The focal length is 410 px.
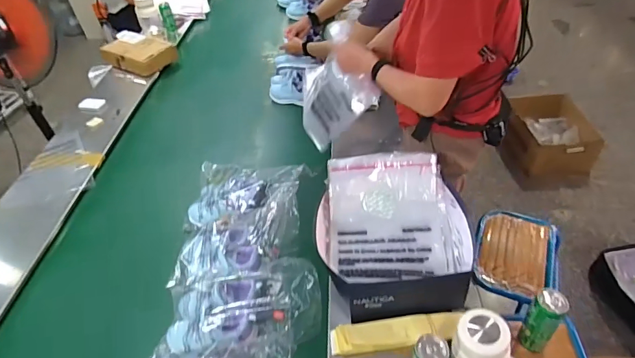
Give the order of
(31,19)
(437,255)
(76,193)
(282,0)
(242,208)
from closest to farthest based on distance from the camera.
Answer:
1. (437,255)
2. (242,208)
3. (76,193)
4. (31,19)
5. (282,0)

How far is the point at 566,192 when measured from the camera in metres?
1.81

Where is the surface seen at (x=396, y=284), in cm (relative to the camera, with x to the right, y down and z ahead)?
(15.8, 21.1, 81.3)

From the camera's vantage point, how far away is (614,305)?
139.7 centimetres

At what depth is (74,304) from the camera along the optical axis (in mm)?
1025

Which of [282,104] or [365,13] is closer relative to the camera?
[365,13]

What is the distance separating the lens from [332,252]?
0.92 m

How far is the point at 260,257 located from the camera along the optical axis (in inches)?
37.27

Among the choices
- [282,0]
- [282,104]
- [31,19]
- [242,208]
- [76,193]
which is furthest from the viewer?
[282,0]

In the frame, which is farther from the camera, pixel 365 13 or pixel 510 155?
pixel 510 155

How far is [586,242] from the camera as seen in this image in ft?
5.25

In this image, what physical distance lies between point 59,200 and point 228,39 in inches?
51.93

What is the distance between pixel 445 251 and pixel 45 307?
974 millimetres

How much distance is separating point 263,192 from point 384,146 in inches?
16.77

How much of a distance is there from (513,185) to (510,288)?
0.85 m

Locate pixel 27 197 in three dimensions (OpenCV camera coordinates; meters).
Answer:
(-0.832, 0.053, 1.163)

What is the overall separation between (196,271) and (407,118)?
0.68 metres

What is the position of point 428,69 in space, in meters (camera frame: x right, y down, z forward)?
(0.223, -0.219, 0.815)

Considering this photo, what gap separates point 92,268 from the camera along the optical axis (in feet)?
3.57

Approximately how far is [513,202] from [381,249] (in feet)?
3.83

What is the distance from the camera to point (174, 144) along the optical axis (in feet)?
4.47

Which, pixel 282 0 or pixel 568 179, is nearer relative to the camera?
pixel 568 179

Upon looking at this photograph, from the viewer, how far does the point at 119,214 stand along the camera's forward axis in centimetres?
119.6
